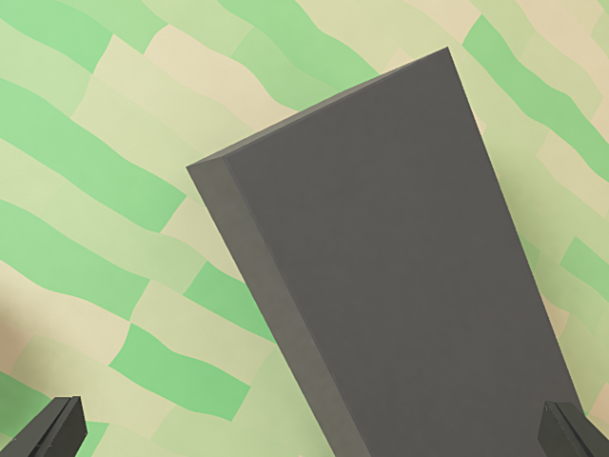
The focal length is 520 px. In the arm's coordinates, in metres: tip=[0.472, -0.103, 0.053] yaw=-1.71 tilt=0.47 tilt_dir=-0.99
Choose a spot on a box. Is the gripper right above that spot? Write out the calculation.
Box: at (392, 269)
Spot straight below the gripper: (215, 303)
Error right in the picture ≈ 0.040 m
Error up in the picture ≈ 0.025 m
Picture right, in the arm's axes = (cos(yaw), sin(yaw)) = (cos(-1.71), sin(-1.71)) = (-0.139, -0.990)
Picture up, in the arm's axes = (-sin(yaw), cos(yaw)) = (0.990, -0.139)
Move = error right · picture right + error up · picture up = 0.040 · (-0.139, -0.990) + 0.025 · (0.990, -0.139) = (0.019, -0.043) m
Target = tip + move = (0.472, -0.103) + (0.019, -0.043) = (0.491, -0.146) m
Distance to move = √(0.019² + (-0.043)²) = 0.047 m
Lined up (within 0.02 m)? 0.047 ≥ 0.02, so no
